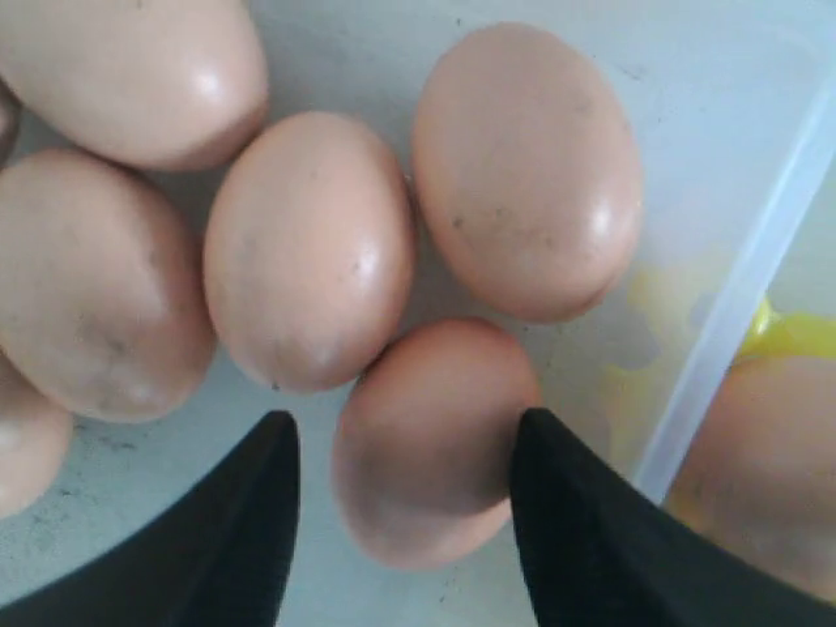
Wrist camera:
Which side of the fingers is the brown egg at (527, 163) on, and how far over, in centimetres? I'd say 1.8 cm right.
